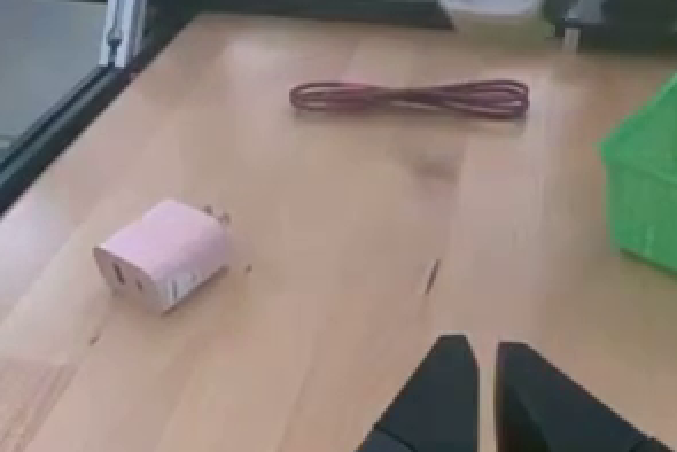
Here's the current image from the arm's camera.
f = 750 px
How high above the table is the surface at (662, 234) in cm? 2.2 cm
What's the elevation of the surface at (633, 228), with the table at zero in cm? 1.9 cm
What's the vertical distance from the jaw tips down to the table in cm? 14.9 cm
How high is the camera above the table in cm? 23.4 cm
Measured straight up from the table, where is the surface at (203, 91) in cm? 0.0 cm
